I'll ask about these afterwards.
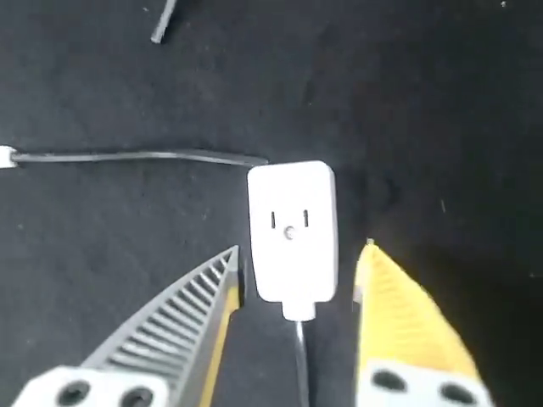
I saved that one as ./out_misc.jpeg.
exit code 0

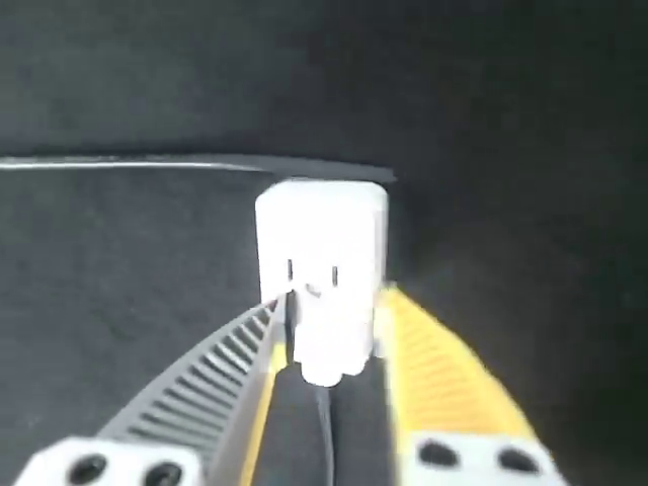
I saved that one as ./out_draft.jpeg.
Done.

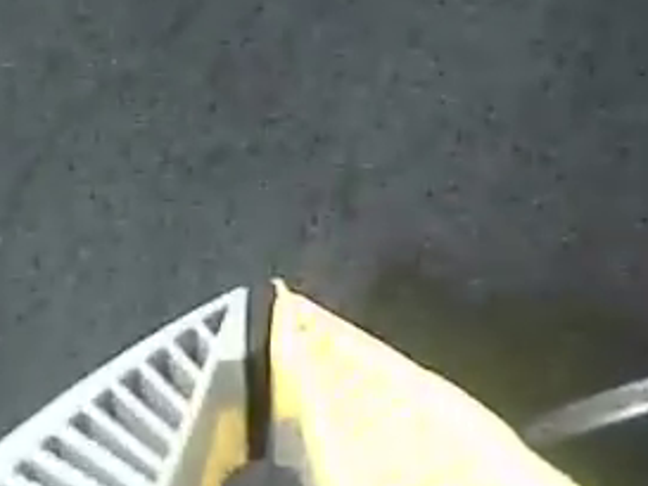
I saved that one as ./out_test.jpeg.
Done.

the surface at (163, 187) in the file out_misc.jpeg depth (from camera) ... 16.3 cm
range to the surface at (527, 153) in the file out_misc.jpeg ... 12.9 cm
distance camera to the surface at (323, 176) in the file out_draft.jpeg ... 12.3 cm
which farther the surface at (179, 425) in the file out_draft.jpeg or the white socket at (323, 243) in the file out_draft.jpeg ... the white socket at (323, 243) in the file out_draft.jpeg
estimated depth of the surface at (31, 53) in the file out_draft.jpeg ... 11.7 cm
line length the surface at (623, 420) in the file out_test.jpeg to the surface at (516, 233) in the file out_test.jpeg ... 2.4 cm
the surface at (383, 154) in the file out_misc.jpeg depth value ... 14.0 cm
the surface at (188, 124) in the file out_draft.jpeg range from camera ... 12.1 cm
